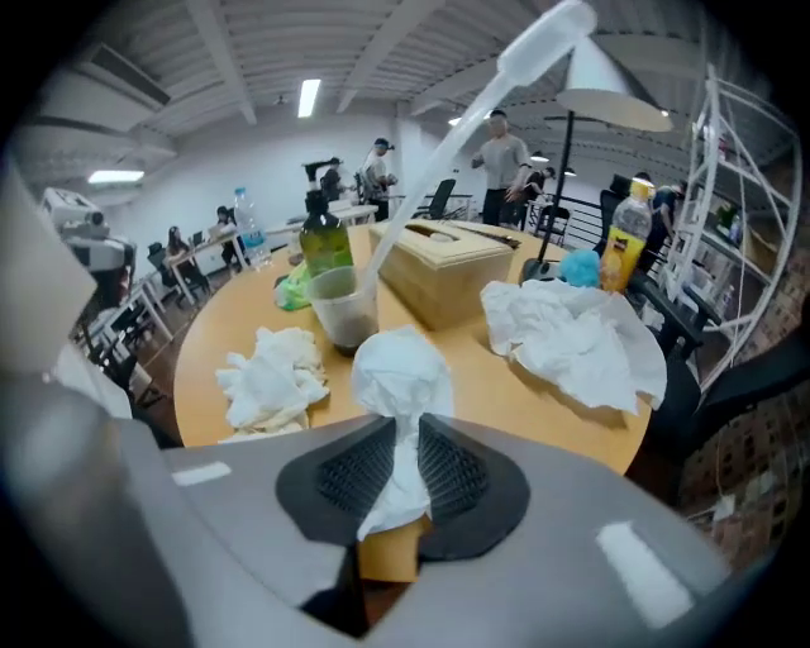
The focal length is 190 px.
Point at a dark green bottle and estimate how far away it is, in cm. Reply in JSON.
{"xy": [325, 241], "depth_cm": 21.0}
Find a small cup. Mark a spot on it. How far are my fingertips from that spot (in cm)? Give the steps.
Where the fingertips would meet: at (396, 410), depth: about 10.7 cm
Small cup: at (341, 306), depth: about 16.3 cm
Ahead = object depth - fingertip depth = 16.3 - 10.7 = 5.6 cm
Right of the fingertips: about -5.2 cm
Down from the fingertips: about -6.5 cm
Straight-line distance = sqrt(ahead^2 + right^2 + down^2) = sqrt(5.6^2 + (-5.2)^2 + (-6.5)^2) = 10.0 cm
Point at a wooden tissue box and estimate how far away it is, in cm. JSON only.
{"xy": [447, 266], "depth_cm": 18.2}
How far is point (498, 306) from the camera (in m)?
0.184
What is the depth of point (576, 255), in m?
0.255
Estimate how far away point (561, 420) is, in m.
0.122
